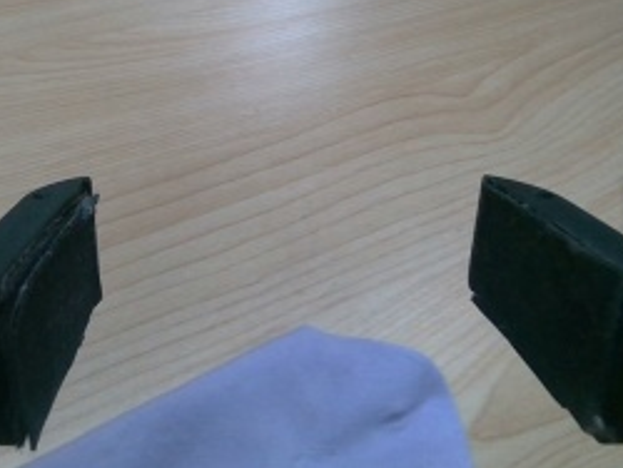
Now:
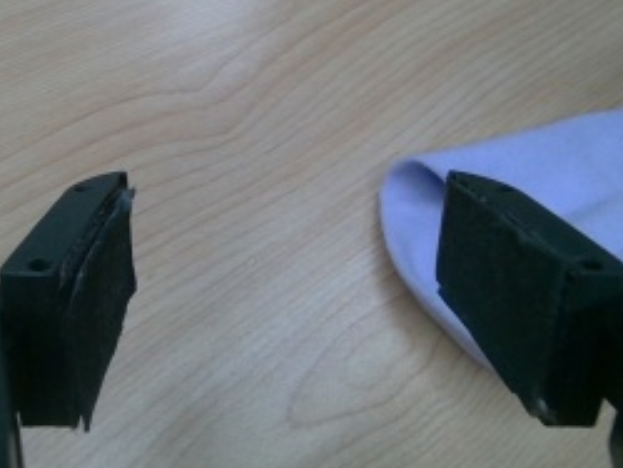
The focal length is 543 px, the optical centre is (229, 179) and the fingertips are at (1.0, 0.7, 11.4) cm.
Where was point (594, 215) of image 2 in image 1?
out of view
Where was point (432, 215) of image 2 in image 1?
out of view
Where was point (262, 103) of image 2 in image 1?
[520, 114]
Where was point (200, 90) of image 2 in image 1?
[466, 97]
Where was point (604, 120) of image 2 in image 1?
out of view
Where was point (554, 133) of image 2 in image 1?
out of view
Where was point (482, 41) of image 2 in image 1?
out of view
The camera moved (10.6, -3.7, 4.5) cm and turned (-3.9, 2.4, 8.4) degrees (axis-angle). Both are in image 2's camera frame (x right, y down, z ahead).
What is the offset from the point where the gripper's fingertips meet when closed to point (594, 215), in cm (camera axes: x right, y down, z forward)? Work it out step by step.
In image 1: out of view, so can't triangulate
Depth ≈ 17.3 cm
Right of the camera = (x − centre x) × depth / focal length = (594 − 229) × 17.3 / 543 = 11.6 cm
Down from the camera = (y − centre y) × depth / focal length = (215 − 179) × 17.3 / 543 = 1.1 cm
Offset = (right, down, depth) − fingertips = (11.6, 1.1, 17.3) − (1.0, 0.7, 11.4) = (10.6, 0.4, 5.9) cm
Between the fingers? no
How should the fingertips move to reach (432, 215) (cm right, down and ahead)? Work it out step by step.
In image 1: out of view, so can't triangulate
Depth ≈ 17.4 cm
Right of the camera = (x − centre x) × depth / focal length = (432 − 229) × 17.4 / 543 = 6.5 cm
Down from the camera = (y − centre y) × depth / focal length = (215 − 179) × 17.4 / 543 = 1.2 cm
Offset = (right, down, depth) − fingertips = (6.5, 1.2, 17.4) − (1.0, 0.7, 11.4) = (5.5, 0.5, 6.0) cm
Between the fingers? no
